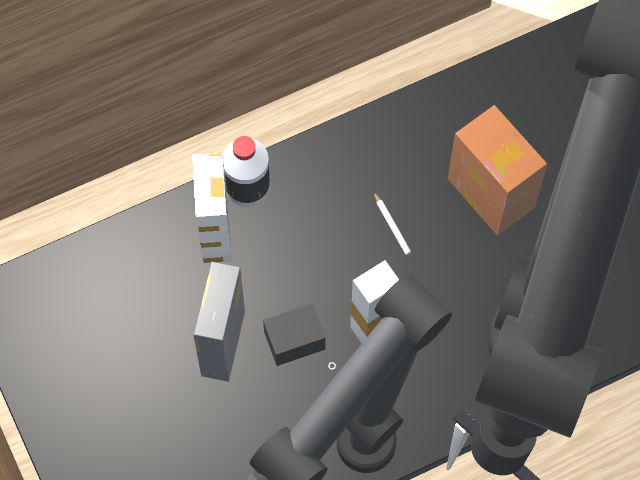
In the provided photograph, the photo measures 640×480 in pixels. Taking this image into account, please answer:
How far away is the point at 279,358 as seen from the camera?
2.502 m

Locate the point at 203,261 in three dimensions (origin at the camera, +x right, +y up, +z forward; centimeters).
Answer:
(-15.8, -2.9, 257.5)

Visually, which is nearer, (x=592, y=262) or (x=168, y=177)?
(x=592, y=262)

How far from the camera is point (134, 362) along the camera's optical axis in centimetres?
253.0

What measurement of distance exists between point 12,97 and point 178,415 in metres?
0.675

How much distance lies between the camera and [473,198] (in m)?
2.585

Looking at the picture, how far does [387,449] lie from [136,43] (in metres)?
0.845

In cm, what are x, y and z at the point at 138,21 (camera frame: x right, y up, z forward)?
(-27.6, 33.3, 288.6)

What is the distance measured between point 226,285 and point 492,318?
0.376 m

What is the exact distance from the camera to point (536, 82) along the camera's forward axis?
268.2 centimetres

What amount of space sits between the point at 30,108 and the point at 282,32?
44.9 cm

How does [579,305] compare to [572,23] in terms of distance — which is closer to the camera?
[579,305]

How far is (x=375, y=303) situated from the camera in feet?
7.811

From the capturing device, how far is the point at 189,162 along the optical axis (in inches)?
131.00

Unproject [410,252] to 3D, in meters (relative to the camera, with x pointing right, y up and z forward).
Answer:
(0.123, -0.017, 2.582)

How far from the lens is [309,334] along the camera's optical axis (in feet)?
8.175

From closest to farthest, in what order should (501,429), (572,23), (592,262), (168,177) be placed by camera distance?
(592,262), (501,429), (572,23), (168,177)

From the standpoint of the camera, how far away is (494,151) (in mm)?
2475

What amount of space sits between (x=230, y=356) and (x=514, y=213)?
1.416 ft

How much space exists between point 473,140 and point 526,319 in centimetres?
54.6

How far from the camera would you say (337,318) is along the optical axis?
2.553 meters

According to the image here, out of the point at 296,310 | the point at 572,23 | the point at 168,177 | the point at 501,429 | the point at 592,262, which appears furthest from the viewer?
the point at 168,177

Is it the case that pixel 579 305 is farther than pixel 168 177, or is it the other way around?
pixel 168 177
